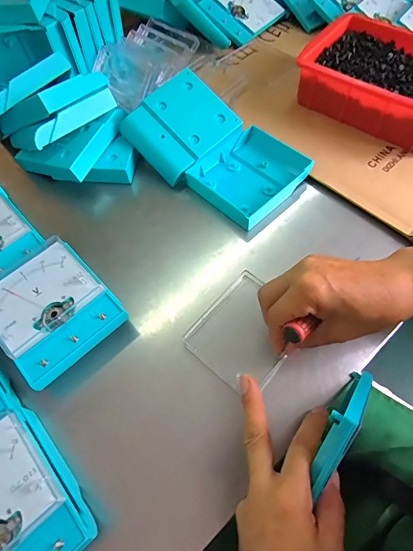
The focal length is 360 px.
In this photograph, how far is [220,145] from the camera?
0.435 metres

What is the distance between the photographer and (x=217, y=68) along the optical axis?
20.27 inches

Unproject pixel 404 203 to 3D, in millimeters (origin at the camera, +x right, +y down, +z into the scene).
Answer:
(217, -79, 391)

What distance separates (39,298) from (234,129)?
292 mm

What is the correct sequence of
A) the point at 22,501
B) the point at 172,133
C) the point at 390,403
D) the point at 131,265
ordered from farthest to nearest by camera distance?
the point at 390,403, the point at 172,133, the point at 131,265, the point at 22,501

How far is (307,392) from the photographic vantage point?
0.315m

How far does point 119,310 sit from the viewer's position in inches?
12.86

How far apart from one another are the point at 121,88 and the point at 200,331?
0.392 metres

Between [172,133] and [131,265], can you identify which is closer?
[131,265]

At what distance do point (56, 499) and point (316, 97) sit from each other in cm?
50.1

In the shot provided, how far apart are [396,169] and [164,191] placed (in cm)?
27.4

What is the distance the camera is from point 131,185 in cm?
44.6

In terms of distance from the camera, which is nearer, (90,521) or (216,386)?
(90,521)

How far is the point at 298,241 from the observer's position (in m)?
0.393

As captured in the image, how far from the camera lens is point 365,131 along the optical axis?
448 mm

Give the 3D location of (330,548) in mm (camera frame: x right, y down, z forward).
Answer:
(80, 177, 230)

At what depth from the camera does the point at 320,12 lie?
1.772 ft

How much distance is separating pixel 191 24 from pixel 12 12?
232mm

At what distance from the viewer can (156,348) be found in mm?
336

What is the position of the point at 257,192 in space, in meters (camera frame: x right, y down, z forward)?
(0.060, -0.098, 0.419)

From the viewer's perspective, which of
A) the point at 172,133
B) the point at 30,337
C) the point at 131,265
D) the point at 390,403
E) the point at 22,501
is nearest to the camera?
the point at 22,501

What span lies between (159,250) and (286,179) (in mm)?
173
